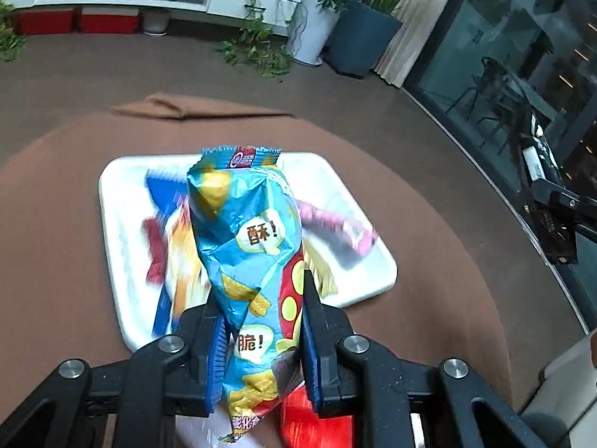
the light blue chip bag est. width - 26 mm
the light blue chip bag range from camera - 92 mm
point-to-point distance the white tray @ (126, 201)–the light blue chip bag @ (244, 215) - 280 mm
